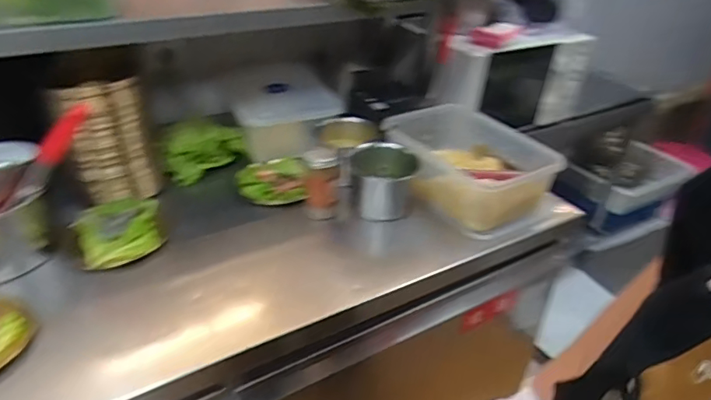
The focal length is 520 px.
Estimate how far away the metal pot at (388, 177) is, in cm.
96.6
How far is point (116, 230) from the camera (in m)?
0.849
